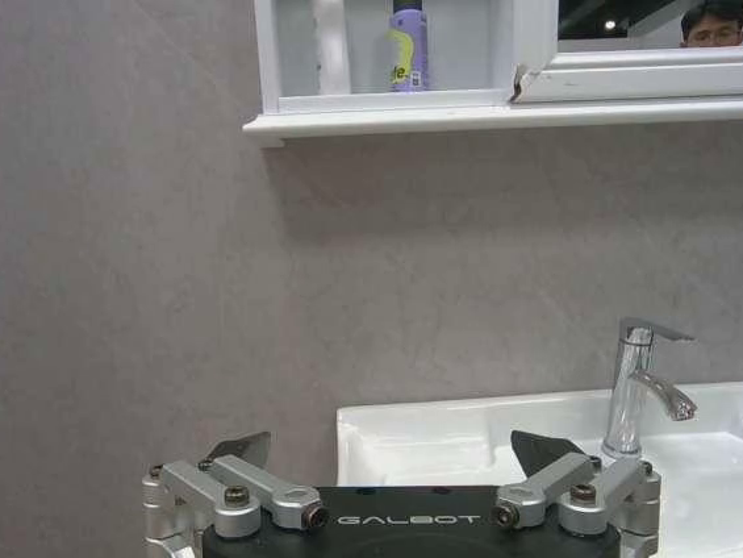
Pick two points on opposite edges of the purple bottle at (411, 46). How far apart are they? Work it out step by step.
Physical size ≈ 3.8 cm
Opposite edges: (393, 46), (426, 46)
Apparent size = 426 − 393 = 33 px
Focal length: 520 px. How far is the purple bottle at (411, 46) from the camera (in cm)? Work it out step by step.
Distance from the camera = focal length × physical size / apparent size = 520 × 3.8 / 33 = 59.9 cm
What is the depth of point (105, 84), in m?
0.64
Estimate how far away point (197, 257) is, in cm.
68.8
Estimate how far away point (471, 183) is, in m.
0.68
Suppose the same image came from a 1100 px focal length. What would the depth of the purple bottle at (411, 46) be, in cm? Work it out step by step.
Distance from the camera = focal length × physical size / apparent size = 1100 × 3.8 / 33 = 126.7 cm
